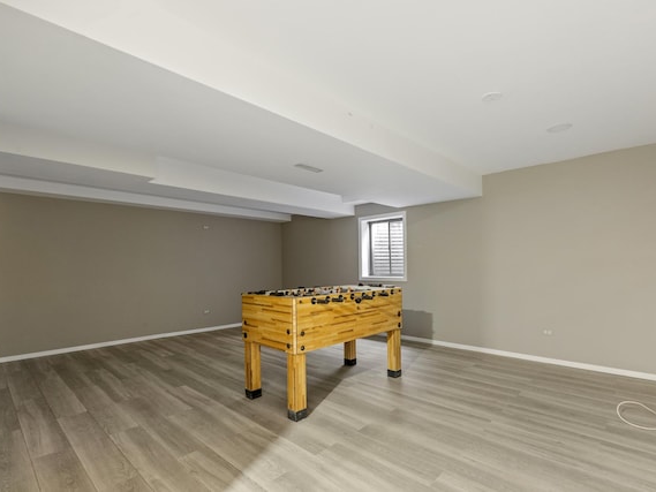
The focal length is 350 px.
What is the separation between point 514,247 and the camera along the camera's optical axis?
15.3 feet

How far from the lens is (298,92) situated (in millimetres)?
2489

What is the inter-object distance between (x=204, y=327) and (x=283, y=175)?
436 centimetres

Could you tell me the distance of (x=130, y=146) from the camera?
318 cm

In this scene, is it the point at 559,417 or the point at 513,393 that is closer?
the point at 559,417

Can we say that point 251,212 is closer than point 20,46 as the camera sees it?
No

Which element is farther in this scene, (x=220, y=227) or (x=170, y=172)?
(x=220, y=227)

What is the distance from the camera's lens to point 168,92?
2.13 metres

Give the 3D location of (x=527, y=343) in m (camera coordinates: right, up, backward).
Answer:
(2.61, -1.28, -4.51)

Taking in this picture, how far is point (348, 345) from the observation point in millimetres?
4535

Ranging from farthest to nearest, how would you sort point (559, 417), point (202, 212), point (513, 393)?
point (202, 212)
point (513, 393)
point (559, 417)

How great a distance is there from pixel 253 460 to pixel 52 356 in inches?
177

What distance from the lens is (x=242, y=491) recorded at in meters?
2.00

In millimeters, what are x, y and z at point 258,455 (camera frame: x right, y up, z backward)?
(-469, -1428, -2377)

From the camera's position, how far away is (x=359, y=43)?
2.05 m

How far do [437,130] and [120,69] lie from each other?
2.64 metres

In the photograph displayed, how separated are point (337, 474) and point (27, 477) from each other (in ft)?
6.34

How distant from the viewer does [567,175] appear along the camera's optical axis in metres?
4.24

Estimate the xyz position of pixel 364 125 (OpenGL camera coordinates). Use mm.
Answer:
(329, 1074, -3078)

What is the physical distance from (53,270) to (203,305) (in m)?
2.49

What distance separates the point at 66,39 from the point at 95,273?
16.4 feet

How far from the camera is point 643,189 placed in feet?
12.3

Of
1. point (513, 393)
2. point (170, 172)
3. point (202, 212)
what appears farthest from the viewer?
point (202, 212)
